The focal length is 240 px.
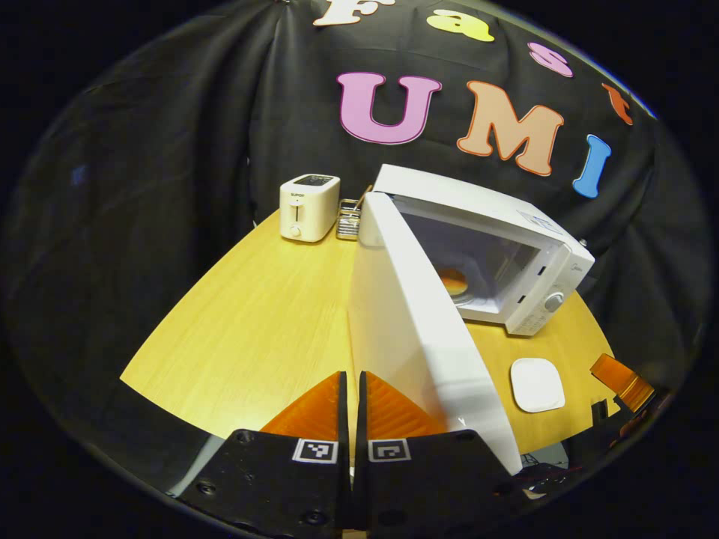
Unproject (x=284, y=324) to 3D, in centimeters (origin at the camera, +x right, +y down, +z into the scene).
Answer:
(-12.2, 10.2, 36.7)

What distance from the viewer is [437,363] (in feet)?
0.353

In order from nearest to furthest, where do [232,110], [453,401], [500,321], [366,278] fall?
[453,401], [366,278], [500,321], [232,110]

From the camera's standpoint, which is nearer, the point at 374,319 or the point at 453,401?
the point at 453,401

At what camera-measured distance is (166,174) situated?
378mm

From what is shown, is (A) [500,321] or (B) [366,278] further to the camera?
(A) [500,321]

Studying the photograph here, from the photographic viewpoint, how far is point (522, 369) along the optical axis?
32.3 centimetres

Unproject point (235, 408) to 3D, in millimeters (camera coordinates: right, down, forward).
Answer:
(-157, 200, 226)

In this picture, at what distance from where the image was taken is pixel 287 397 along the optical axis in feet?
0.854

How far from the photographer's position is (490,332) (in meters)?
0.410

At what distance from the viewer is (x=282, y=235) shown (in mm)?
598

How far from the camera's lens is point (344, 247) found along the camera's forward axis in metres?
0.613

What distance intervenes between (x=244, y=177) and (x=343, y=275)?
0.578 metres

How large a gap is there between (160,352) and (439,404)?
15.32 inches

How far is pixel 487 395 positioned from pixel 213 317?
1.314ft

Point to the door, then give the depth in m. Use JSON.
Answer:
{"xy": [414, 330], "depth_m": 0.129}

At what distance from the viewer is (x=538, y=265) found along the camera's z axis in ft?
1.022

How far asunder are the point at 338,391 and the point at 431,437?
0.061 m
